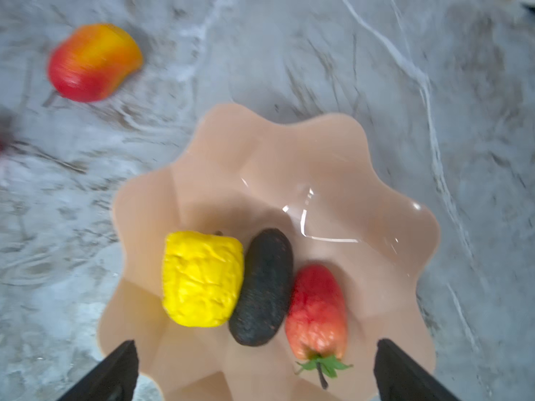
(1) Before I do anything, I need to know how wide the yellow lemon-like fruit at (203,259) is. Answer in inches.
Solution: 2.2
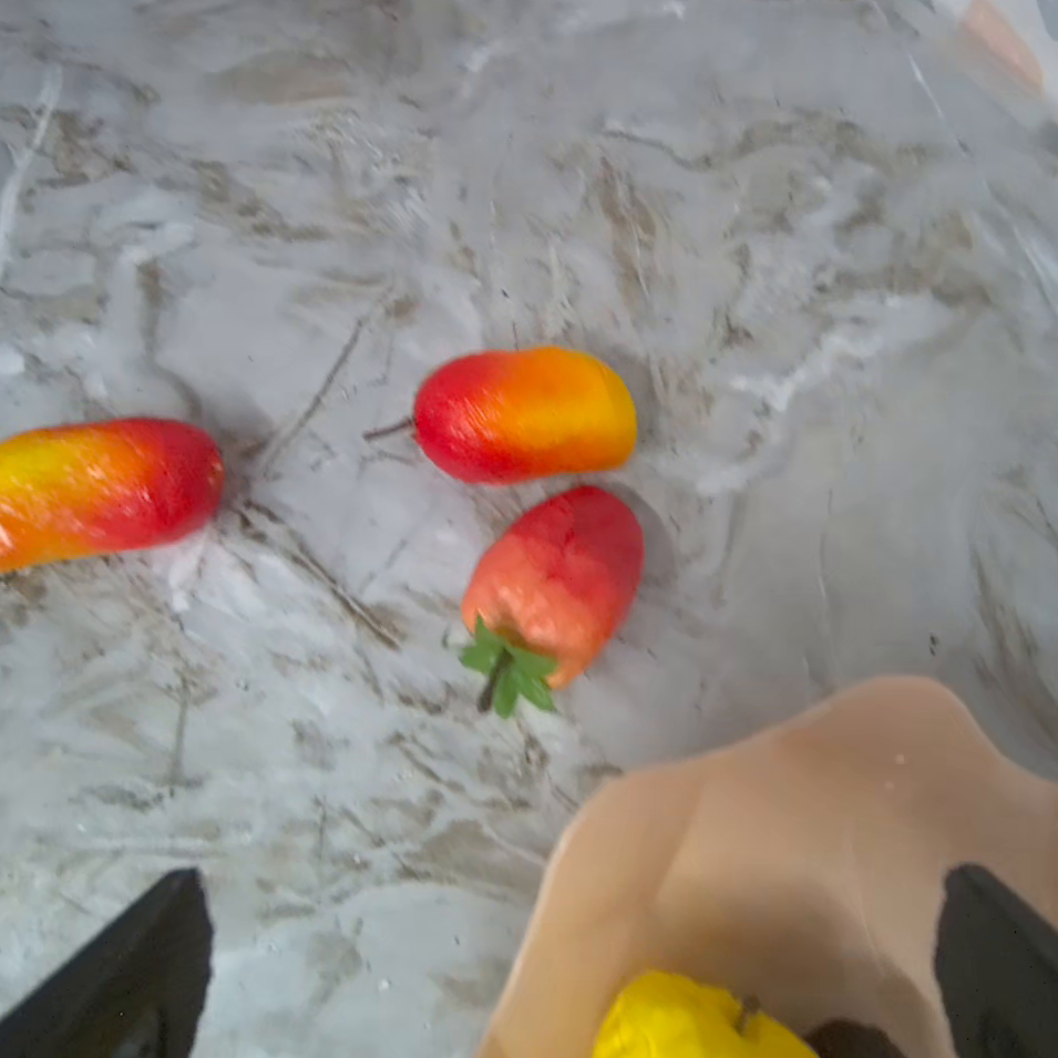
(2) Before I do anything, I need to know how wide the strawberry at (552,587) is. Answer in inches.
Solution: 1.8
